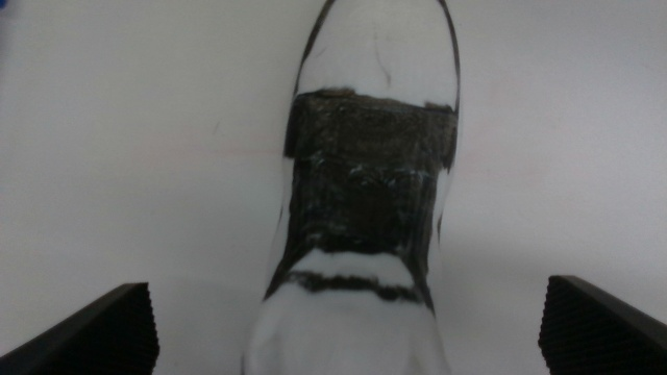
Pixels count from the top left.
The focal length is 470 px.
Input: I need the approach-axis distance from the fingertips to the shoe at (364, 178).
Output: around 0.6cm
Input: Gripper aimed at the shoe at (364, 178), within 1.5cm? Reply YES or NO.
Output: NO
